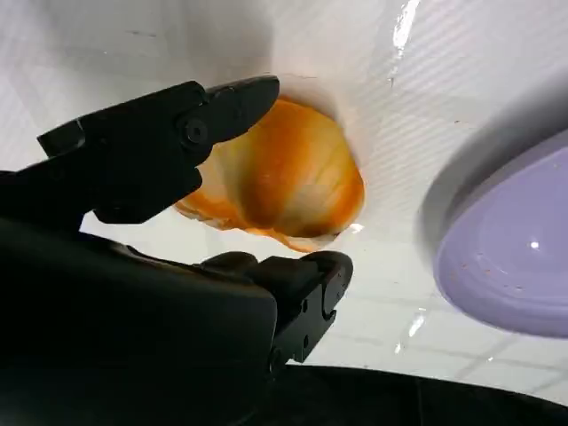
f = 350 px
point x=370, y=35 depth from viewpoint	13.6 cm.
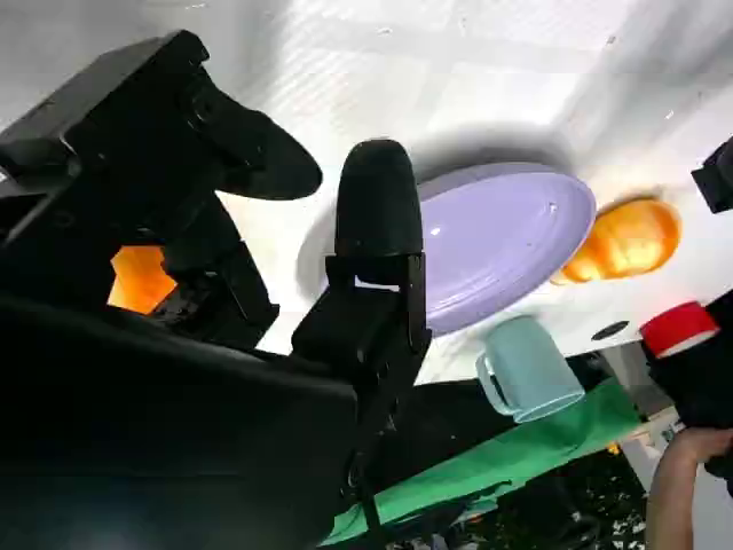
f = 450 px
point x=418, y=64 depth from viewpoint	18.8 cm.
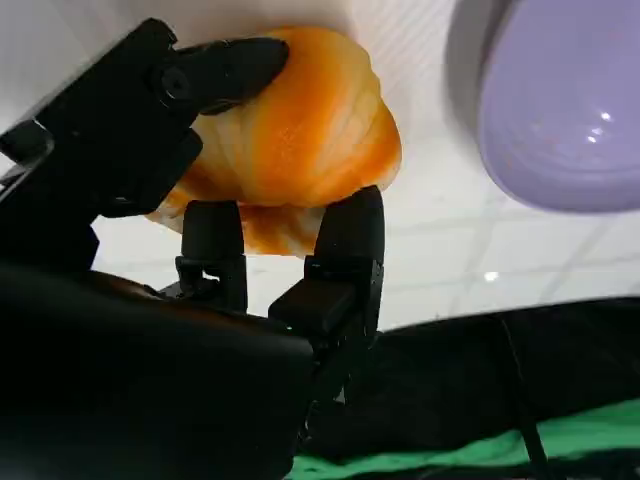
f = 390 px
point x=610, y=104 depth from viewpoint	17.8 cm.
